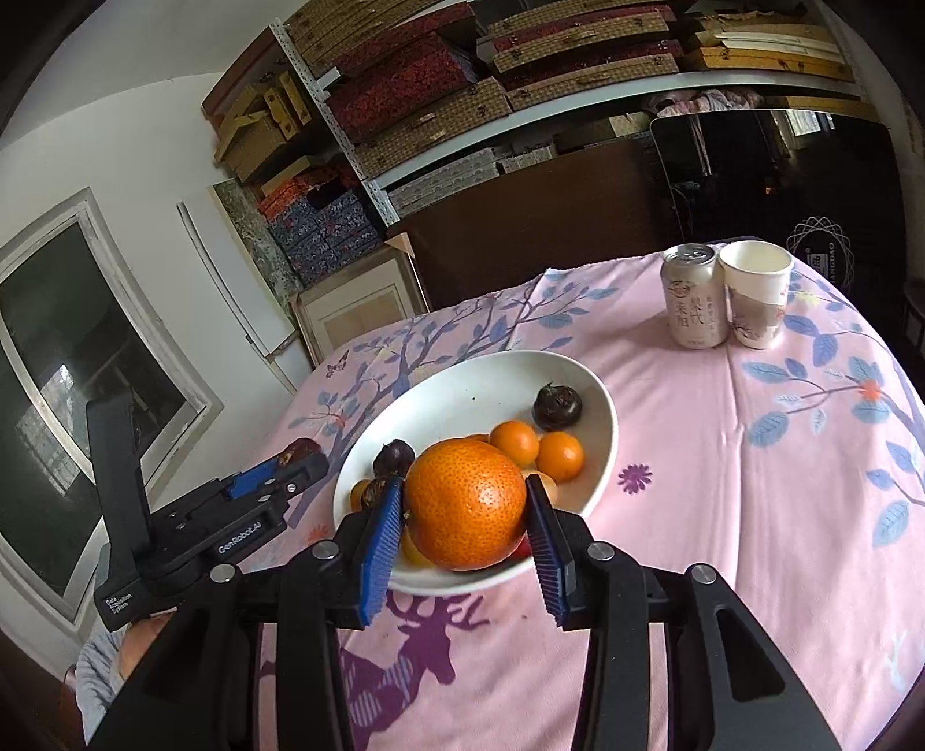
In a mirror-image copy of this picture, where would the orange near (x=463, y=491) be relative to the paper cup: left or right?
Right.
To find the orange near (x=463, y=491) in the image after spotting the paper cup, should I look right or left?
Left.
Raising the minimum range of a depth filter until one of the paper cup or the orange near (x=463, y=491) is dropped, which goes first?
The orange.
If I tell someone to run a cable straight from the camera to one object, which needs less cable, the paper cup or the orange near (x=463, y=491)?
The orange.
